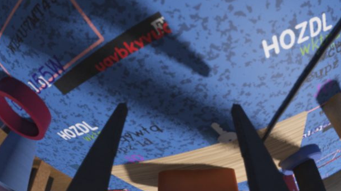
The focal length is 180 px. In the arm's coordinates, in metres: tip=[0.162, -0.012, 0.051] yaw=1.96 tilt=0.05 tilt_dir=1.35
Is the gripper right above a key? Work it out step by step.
Key: pixel (224, 133)
Spot straight below the gripper: (178, 85)
Offset right in the image ≈ 0.054 m
Offset up in the image ≈ -0.072 m
Image right, in the arm's axes = (cos(yaw), sin(yaw)) = (cos(1.96), sin(1.96)) = (-0.379, 0.925)
Image up, in the arm's axes = (-sin(yaw), cos(yaw)) = (-0.925, -0.379)
Move = offset right × image right + offset up × image up = 0.054 × (-0.379, 0.925) + (-0.072) × (-0.925, -0.379) = (0.046, 0.077) m
Goal = tip + move = (0.162, -0.012) + (0.046, 0.077) = (0.208, 0.065) m
Distance to move = √(0.046² + 0.077²) = 0.090 m
Lined up (within 0.02 m)? 0.090 ≥ 0.02, so no
